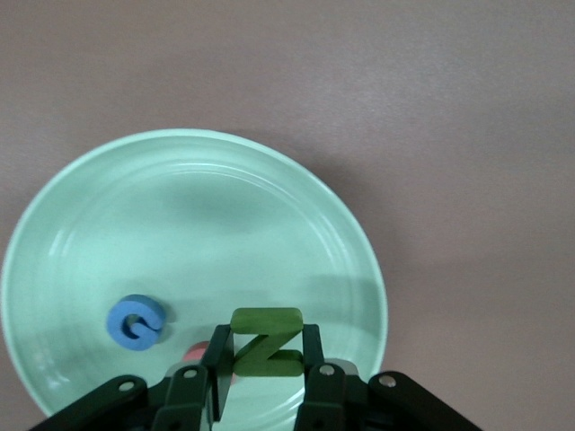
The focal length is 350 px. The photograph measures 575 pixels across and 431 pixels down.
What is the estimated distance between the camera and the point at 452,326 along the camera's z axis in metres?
0.20

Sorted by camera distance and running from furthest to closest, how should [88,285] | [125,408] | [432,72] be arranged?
[88,285]
[432,72]
[125,408]

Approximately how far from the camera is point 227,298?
0.20 metres

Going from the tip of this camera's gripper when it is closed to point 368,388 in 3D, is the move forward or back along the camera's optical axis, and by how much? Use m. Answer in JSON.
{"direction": "back", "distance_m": 0.054}

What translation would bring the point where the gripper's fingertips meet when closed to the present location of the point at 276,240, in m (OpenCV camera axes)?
(0.004, -0.047, 0.026)

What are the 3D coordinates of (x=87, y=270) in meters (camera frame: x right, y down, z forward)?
(-0.114, 0.030, 0.195)

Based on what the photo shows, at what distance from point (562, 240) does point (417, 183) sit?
0.09m

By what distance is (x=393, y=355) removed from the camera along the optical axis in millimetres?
206

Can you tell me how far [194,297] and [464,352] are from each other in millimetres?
162

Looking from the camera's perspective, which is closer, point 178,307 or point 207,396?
point 207,396

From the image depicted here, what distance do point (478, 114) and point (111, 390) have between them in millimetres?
199

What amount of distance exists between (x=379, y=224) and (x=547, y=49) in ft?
0.39

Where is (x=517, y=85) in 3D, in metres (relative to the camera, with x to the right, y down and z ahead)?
(0.116, -0.067, 0.175)

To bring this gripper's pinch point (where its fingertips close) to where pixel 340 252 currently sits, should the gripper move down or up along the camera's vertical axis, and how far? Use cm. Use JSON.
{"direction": "up", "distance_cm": 4.1}

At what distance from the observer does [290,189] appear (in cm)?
17.7

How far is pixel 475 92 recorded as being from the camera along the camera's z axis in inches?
6.94

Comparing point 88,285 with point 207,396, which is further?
point 88,285

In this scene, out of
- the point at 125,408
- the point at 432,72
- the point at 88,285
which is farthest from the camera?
the point at 88,285

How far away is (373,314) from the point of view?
17.8 cm

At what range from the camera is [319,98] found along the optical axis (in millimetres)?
179

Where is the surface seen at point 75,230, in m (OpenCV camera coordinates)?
(-0.116, 0.007, 0.186)

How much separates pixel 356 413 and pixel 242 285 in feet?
0.34

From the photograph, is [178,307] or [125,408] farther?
[178,307]

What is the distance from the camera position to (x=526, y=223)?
0.19 meters

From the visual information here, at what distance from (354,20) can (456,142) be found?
81mm

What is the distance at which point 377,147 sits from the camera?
0.601 ft

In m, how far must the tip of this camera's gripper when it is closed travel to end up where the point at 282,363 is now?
0.01
